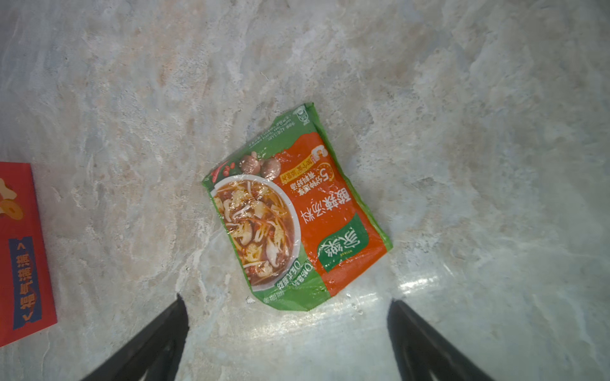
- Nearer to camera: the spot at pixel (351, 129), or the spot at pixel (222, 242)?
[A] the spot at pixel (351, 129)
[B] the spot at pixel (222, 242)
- A
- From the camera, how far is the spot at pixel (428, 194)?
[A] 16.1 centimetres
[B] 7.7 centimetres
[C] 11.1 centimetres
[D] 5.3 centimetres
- A
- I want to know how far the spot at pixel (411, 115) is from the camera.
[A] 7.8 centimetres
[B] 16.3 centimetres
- B
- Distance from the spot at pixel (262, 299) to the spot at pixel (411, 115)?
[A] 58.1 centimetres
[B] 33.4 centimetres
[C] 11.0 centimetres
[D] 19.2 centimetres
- D
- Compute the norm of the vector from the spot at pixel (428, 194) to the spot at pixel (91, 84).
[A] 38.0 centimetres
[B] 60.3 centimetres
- A
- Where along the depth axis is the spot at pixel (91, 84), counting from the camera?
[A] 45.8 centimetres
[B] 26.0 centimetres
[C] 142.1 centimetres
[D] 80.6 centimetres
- B
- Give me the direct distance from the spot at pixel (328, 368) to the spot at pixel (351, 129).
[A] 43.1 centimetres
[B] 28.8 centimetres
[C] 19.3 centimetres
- C
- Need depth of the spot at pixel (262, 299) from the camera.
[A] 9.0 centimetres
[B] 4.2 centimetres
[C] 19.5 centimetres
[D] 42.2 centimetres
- C
